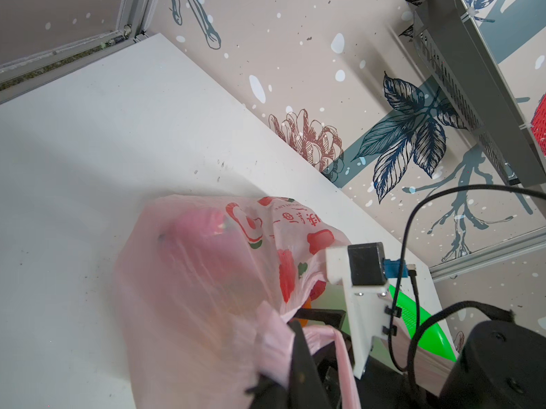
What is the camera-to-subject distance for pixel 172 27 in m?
0.509

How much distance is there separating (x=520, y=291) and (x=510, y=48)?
0.673m

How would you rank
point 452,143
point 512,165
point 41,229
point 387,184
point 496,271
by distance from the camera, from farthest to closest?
point 496,271 > point 387,184 > point 452,143 > point 512,165 > point 41,229

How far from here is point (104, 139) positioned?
32.2 cm

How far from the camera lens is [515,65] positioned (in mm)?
454

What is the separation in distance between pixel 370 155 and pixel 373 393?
1.908 feet

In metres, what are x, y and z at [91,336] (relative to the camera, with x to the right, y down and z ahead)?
(-0.167, 0.114, 0.227)

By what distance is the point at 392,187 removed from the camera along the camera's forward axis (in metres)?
0.704

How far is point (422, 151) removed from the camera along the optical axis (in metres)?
0.614

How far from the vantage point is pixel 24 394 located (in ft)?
0.626

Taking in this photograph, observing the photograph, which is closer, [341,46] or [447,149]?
[341,46]

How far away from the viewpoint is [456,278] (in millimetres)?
855

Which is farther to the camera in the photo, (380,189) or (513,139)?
(380,189)

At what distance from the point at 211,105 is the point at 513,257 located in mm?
1043

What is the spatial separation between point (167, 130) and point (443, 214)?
83.3cm

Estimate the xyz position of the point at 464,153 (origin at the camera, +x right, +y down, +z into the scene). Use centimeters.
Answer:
(52.3, -13.1, 59.8)

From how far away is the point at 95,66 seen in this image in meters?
0.367

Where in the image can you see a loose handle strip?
[345,358]
